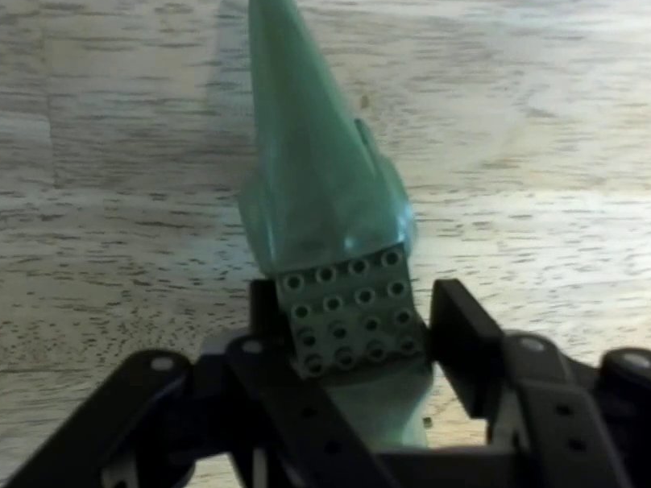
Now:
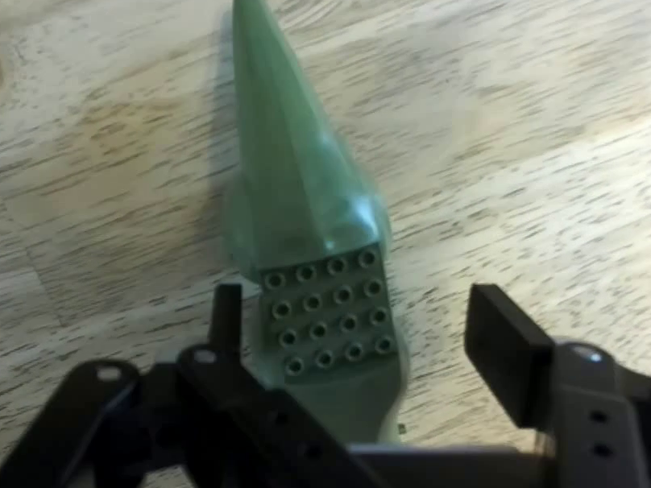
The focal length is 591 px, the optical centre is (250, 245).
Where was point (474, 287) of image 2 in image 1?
moved
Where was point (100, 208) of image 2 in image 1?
[136, 84]
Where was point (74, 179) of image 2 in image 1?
[122, 46]
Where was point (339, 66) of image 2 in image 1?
[415, 35]
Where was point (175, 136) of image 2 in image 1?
[236, 41]
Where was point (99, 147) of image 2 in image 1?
[158, 23]
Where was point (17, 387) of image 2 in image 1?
out of view
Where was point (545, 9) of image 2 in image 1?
[616, 56]
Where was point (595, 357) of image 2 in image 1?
on the gripper
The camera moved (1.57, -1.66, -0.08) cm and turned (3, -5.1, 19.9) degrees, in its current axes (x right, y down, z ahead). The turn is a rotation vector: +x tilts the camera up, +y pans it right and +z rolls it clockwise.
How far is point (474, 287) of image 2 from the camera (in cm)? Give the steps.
Match in image 1: it moved, so can't triangulate
Depth ≈ 16.2 cm
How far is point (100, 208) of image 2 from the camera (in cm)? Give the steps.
Match in image 1: (136, 84)
Lens distortion: small
With the camera's turn undone = (136, 84) rotated by (-3, 5.1, -19.9) degrees = (149, 157)
Parallax in y = 157 - 208 = -51 px
Pixels from centre = 157 - 245 = -88 px
Depth = (focal length × move down - pixels from centre × move ahead) / parallax = (591 × (-1.66) - (-88) × (-0.08)) / (-51) = (-981.06 - 7.04) / (-51) = -988.1 / (-51) = 19.4 cm
